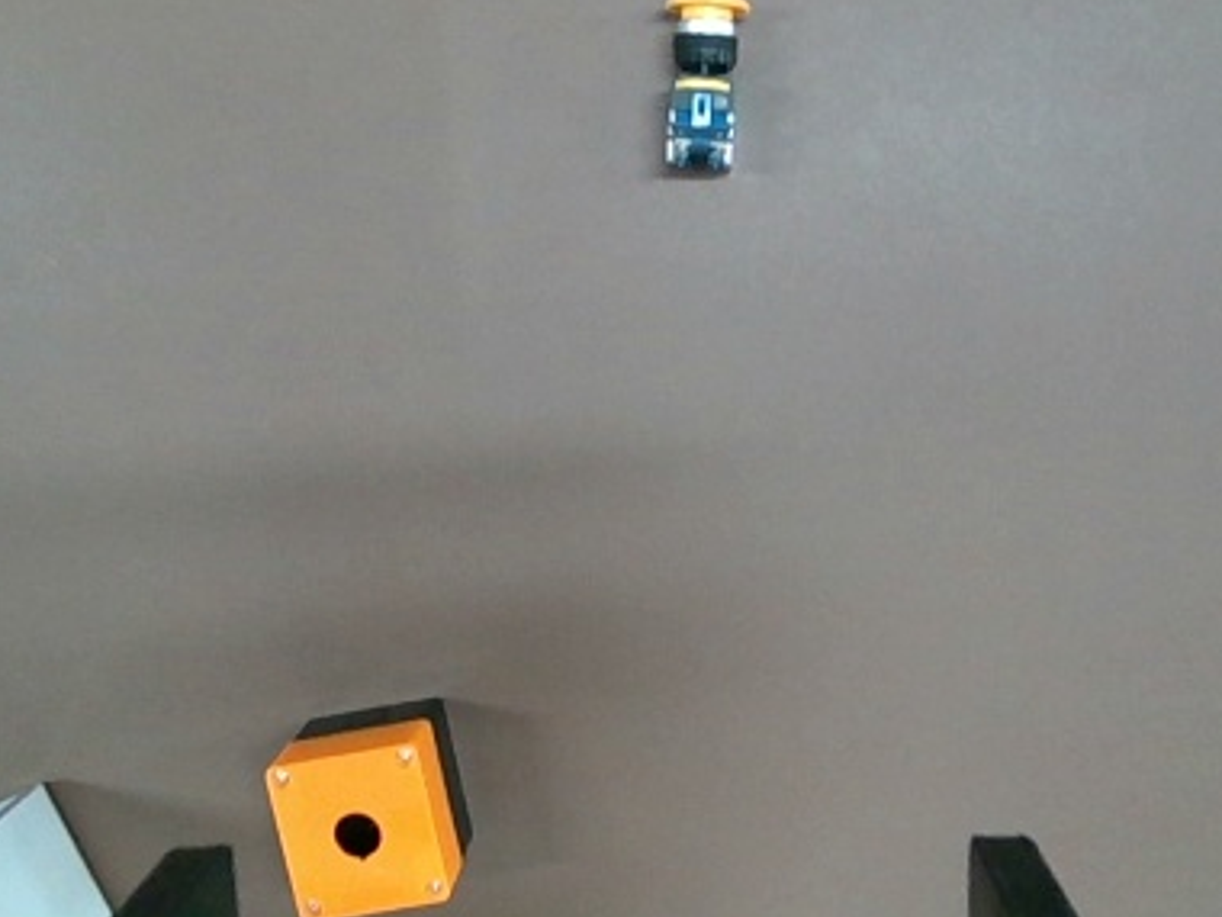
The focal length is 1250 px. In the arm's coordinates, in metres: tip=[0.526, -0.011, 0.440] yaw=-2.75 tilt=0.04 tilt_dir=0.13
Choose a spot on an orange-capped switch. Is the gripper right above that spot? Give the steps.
Orange-capped switch: pixel (368, 793)
Spot straight below the gripper: (689, 435)
Gap right in the image ≈ -0.148 m
Gap up in the image ≈ -0.156 m
Image right, in the arm's axes = (cos(yaw), sin(yaw)) = (cos(-2.75), sin(-2.75)) = (-0.924, -0.382)
Image up, in the arm's axes = (-sin(yaw), cos(yaw)) = (0.382, -0.924)
Move = gap right · image right + gap up · image up = -0.148 · (-0.924, -0.382) + (-0.156) · (0.382, -0.924) = (0.077, 0.201) m
New position = tip + move = (0.526, -0.011) + (0.077, 0.201) = (0.603, 0.190) m
Length of the move = √(0.077² + 0.201²) = 0.215 m
Lined up (within 0.02 m)? 0.215 ≥ 0.02, so no
